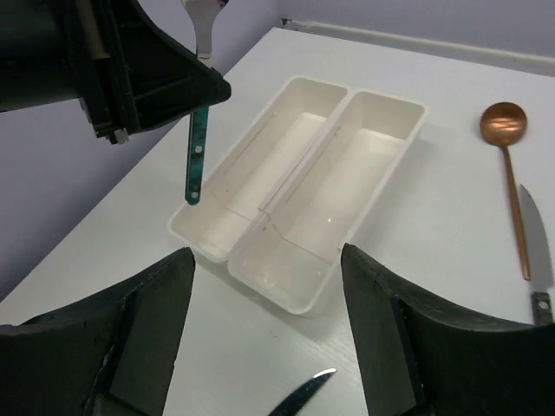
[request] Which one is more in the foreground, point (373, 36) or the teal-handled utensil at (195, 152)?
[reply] The teal-handled utensil at (195, 152).
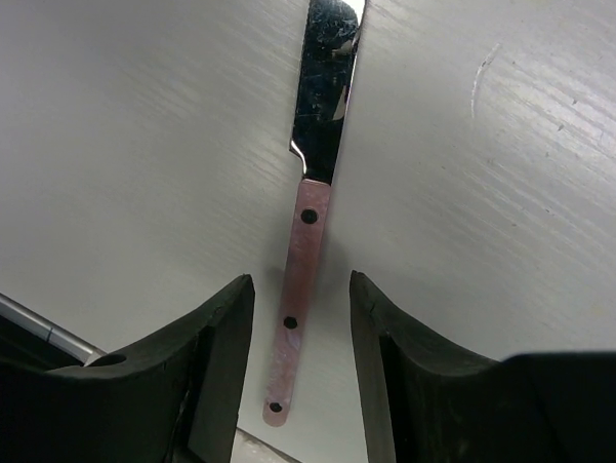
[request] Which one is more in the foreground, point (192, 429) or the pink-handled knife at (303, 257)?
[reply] Point (192, 429).
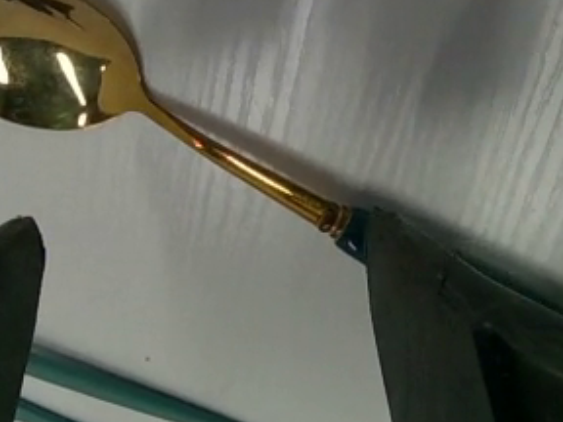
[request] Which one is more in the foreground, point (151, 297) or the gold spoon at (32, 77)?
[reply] The gold spoon at (32, 77).
